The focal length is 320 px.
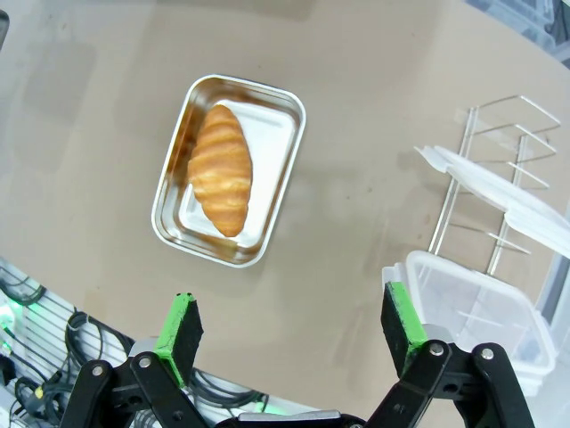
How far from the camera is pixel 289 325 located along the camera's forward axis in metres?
0.38

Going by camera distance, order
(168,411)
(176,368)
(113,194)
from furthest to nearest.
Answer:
(113,194) > (176,368) > (168,411)

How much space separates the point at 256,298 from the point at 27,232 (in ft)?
1.26

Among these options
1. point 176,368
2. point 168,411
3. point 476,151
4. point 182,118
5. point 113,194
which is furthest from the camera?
point 113,194

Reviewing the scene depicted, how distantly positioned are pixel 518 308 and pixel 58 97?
27.33 inches

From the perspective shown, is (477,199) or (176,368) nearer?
(176,368)

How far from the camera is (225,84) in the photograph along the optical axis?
32.1cm

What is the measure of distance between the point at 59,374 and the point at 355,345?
66.8 cm

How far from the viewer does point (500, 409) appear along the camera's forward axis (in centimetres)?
6.2

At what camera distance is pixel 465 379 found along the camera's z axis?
0.271ft

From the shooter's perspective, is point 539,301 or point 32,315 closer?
point 539,301

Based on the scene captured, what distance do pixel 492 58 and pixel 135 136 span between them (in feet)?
1.58

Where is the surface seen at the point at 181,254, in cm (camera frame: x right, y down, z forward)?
(-12.8, 4.1, 38.4)

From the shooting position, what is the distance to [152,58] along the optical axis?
1.188ft

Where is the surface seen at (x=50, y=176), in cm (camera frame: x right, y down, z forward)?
(-34.8, -6.6, 38.8)

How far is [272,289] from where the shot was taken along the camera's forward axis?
0.38 meters

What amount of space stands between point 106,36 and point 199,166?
270 millimetres

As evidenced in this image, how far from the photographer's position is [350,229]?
368 mm

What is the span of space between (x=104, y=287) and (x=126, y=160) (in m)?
0.18

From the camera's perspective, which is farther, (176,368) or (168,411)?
(176,368)

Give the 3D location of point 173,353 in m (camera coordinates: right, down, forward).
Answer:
(-0.037, 0.044, 0.097)

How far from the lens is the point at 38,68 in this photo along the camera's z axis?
0.37 m

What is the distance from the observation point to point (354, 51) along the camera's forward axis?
0.35m
